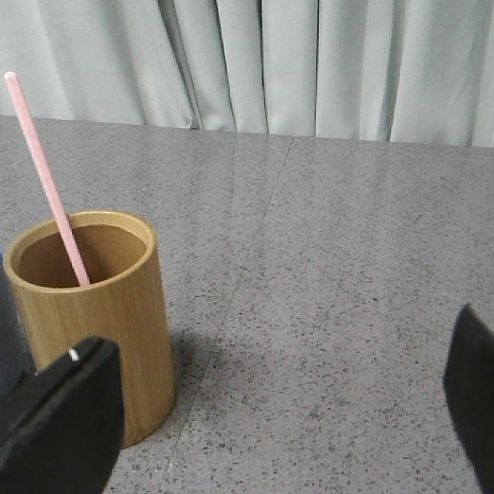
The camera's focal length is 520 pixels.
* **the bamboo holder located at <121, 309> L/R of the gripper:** left
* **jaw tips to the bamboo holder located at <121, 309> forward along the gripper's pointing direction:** 149mm
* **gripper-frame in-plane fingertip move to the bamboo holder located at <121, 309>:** left 84mm, down 69mm
